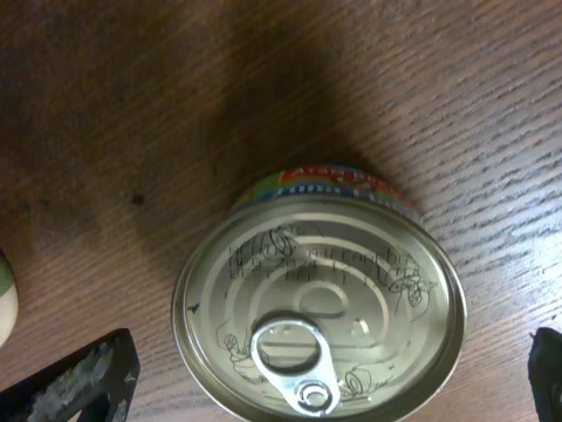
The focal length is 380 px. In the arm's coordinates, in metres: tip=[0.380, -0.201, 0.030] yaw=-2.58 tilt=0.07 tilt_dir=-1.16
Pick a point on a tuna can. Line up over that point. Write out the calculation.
Tuna can: pixel (320, 310)
Going straight down, the gripper lands at: (335, 329)
Error right in the image ≈ -0.004 m
Error up in the image ≈ 0.006 m
Image right, in the arm's axes = (cos(yaw), sin(yaw)) = (cos(-2.58), sin(-2.58)) = (-0.846, -0.533)
Image up, in the arm's axes = (-sin(yaw), cos(yaw)) = (0.533, -0.846)
Move = error right · image right + error up · image up = -0.004 · (-0.846, -0.533) + 0.006 · (0.533, -0.846) = (0.007, -0.003) m
Goal = tip + move = (0.380, -0.201) + (0.007, -0.003) = (0.387, -0.204) m
Distance to move = √(0.007² + (-0.003)²) = 0.008 m
Already lined up (within 0.02 m)? 0.008 < 0.02, so yes
